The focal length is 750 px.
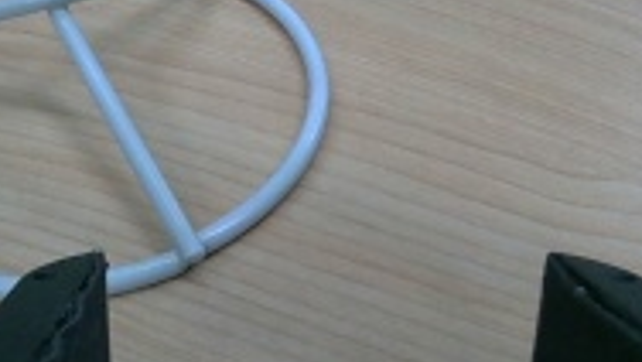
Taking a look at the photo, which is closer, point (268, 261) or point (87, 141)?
point (268, 261)

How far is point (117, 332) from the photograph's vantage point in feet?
0.502

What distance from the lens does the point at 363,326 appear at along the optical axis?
15.9 centimetres

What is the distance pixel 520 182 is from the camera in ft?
0.629

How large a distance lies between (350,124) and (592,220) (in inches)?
2.56

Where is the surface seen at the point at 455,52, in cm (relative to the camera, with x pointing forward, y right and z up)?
(22.6, 3.9, 3.7)

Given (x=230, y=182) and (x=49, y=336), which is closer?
(x=49, y=336)

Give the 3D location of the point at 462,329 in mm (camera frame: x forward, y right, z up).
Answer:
(161, 30, -32)

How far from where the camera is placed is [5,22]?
22.0 cm

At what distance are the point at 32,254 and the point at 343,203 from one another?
0.074 metres

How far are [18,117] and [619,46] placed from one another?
17.4 centimetres

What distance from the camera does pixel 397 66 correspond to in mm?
219

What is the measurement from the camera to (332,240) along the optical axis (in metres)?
0.174

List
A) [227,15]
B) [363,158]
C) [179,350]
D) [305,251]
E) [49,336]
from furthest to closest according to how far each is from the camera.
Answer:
1. [227,15]
2. [363,158]
3. [305,251]
4. [179,350]
5. [49,336]

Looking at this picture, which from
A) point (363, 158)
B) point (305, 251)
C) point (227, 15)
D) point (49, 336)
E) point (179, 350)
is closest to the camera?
point (49, 336)

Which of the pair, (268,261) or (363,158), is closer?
(268,261)

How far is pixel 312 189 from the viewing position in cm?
18.5

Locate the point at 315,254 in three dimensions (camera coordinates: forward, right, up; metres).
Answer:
(0.171, -0.002, -0.017)

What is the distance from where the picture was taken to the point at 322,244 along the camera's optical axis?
173mm

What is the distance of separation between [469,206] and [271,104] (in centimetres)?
6.0

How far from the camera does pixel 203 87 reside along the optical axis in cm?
20.7

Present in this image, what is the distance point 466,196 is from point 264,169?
0.050m

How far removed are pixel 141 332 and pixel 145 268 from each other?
0.015 meters
